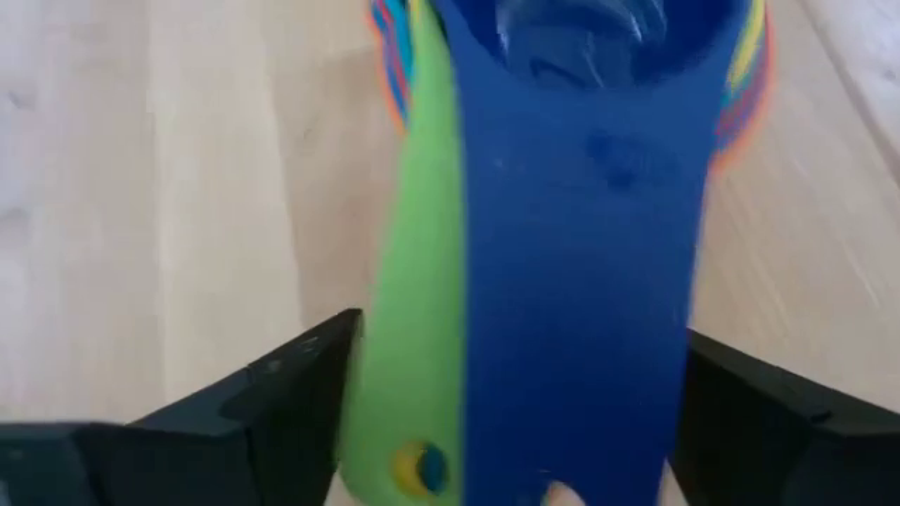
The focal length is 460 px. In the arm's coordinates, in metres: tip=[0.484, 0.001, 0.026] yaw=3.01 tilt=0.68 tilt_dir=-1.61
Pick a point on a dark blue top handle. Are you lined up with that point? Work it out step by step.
Dark blue top handle: pixel (577, 281)
Going straight down, the gripper lands at: (495, 336)
Error right in the image ≈ 0.015 m
Error up in the image ≈ 0.004 m
Image right, in the arm's axes = (cos(yaw), sin(yaw)) = (cos(3.01), sin(3.01)) = (-0.991, 0.131)
Image up, in the arm's axes = (-sin(yaw), cos(yaw)) = (-0.131, -0.991)
Move = error right * image right + error up * image up = 0.015 * (-0.991, 0.131) + 0.004 * (-0.131, -0.991) = (-0.015, -0.002) m
New position = tip + move = (0.484, 0.001) + (-0.015, -0.002) = (0.469, -0.001) m
Distance to move = sqrt((-0.015)^2 + (-0.002)^2) = 0.015 m
Lined up (within 0.02 m)? 0.015 < 0.02, so yes
